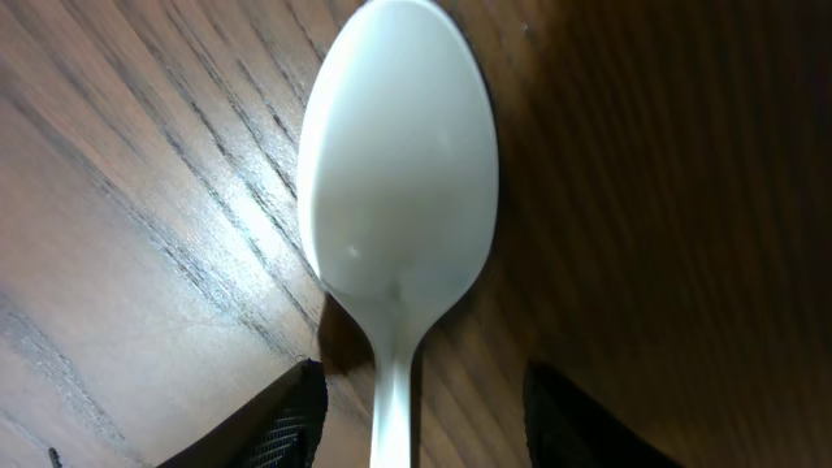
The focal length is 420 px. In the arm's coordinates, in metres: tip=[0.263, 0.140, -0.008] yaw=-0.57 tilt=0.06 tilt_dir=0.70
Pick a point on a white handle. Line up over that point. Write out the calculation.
White handle: at (391, 414)
Going straight down, the gripper lands at: (415, 372)
Gap right in the picture ≈ -0.006 m
Gap up in the picture ≈ -0.013 m
Picture right, in the arm's axes = (cos(yaw), sin(yaw)) = (cos(-0.57), sin(-0.57)) = (0.842, -0.540)
Picture up, in the arm's axes = (-sin(yaw), cos(yaw)) = (0.540, 0.842)
Move = gap right × picture right + gap up × picture up = -0.006 × (0.842, -0.540) + (-0.013) × (0.540, 0.842) = (-0.012, -0.008) m
Goal = tip + move = (0.263, 0.140) + (-0.012, -0.008) = (0.251, 0.132) m
Distance to move = √((-0.012)² + (-0.008)²) = 0.014 m
Lined up before moving (within 0.02 m)? 0.014 < 0.02, so yes
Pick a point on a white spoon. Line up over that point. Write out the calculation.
White spoon: at (397, 160)
Going straight down, the gripper lands at: (415, 372)
Gap right in the picture ≈ -0.004 m
Gap up in the picture ≈ 0.051 m
Picture right, in the arm's axes = (cos(yaw), sin(yaw)) = (cos(-0.57), sin(-0.57)) = (0.842, -0.540)
Picture up, in the arm's axes = (-sin(yaw), cos(yaw)) = (0.540, 0.842)
Move = gap right × picture right + gap up × picture up = -0.004 × (0.842, -0.540) + 0.051 × (0.540, 0.842) = (0.024, 0.045) m
Goal = tip + move = (0.263, 0.140) + (0.024, 0.045) = (0.287, 0.185) m
Distance to move = √(0.024² + 0.045²) = 0.051 m
Lined up before moving (within 0.02 m)? 0.051 ≥ 0.02, so no
